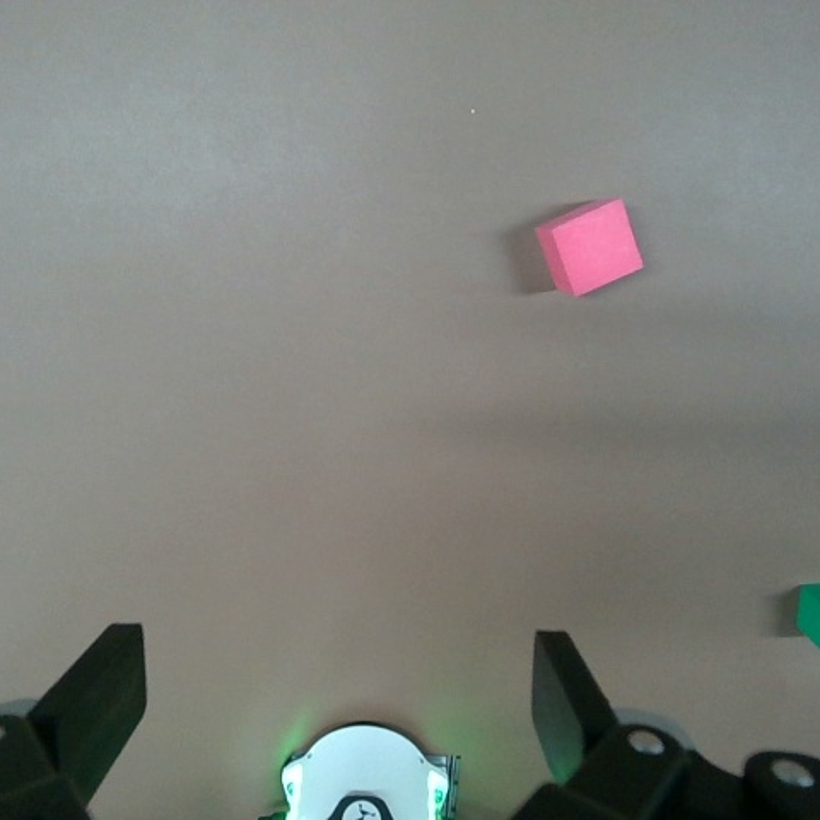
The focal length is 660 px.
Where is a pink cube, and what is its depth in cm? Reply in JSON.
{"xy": [590, 248], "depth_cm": 52.9}
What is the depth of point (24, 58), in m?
0.549
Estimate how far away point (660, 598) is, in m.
0.685
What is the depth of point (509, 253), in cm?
58.9
